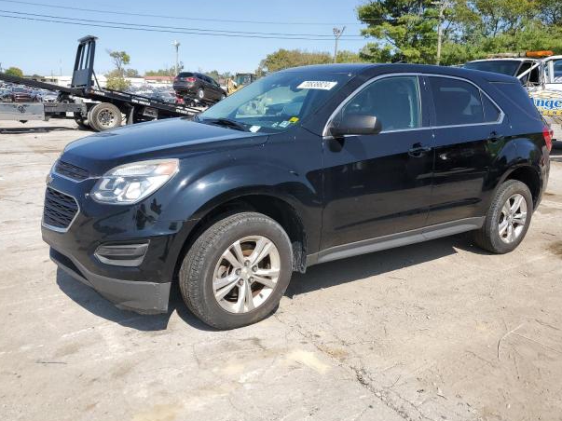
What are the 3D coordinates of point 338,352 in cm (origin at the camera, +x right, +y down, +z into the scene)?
(36, 88, 313)

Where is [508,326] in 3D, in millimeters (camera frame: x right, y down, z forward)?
(1604, 818, 3541)

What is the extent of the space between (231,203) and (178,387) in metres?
1.18

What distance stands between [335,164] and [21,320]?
240 cm

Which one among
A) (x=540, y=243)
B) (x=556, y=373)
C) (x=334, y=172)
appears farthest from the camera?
(x=540, y=243)

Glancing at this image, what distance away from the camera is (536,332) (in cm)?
346

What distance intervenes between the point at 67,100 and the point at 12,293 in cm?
1395

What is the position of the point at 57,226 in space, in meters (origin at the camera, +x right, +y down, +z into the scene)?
(-1.45, 0.11, 3.29)

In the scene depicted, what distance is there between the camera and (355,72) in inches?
154

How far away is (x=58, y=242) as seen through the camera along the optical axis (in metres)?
3.26

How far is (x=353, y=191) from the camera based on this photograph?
368 centimetres

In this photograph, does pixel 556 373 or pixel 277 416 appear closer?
pixel 277 416

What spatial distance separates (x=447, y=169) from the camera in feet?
14.0

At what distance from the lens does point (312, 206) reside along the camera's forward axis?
11.5 feet

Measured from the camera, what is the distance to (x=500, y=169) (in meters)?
4.70

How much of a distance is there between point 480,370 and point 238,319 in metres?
1.52

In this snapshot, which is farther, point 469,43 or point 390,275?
point 469,43

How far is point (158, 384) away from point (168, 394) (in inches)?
4.6

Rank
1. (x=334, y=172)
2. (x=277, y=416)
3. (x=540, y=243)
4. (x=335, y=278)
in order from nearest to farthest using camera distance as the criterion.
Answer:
(x=277, y=416), (x=334, y=172), (x=335, y=278), (x=540, y=243)

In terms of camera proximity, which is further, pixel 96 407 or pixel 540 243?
pixel 540 243

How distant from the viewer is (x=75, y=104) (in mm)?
15927

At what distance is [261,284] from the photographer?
11.4 feet

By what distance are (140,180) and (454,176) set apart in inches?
105
